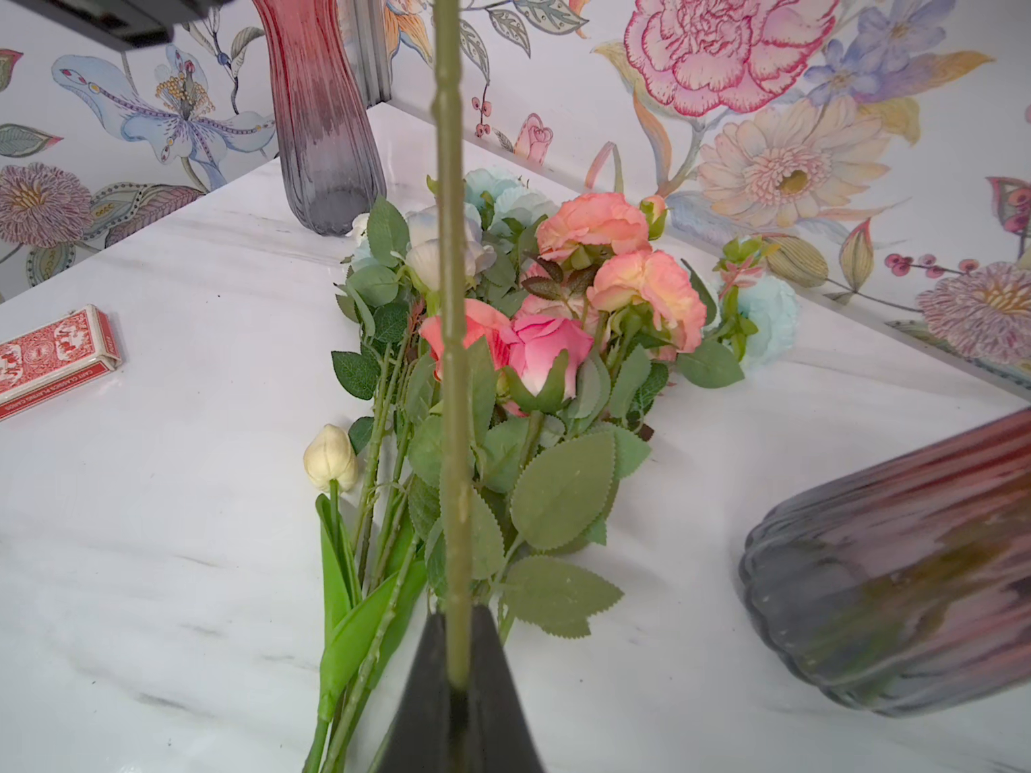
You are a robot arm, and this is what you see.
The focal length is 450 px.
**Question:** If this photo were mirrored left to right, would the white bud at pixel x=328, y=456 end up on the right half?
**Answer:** yes

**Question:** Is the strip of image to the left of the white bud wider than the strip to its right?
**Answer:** no

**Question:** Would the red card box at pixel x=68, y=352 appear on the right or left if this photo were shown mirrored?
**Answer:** right

